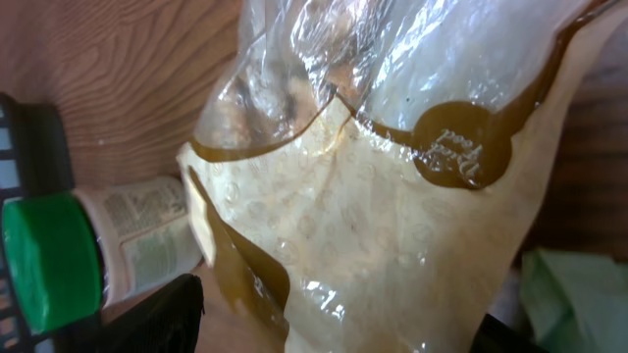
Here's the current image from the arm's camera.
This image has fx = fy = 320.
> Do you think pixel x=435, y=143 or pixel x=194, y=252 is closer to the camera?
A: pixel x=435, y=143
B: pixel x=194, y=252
A
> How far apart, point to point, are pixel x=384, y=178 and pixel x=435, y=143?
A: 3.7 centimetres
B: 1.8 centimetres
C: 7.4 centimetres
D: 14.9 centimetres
B
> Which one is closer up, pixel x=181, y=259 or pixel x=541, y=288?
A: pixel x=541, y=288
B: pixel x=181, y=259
A
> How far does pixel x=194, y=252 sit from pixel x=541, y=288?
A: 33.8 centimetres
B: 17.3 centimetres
B
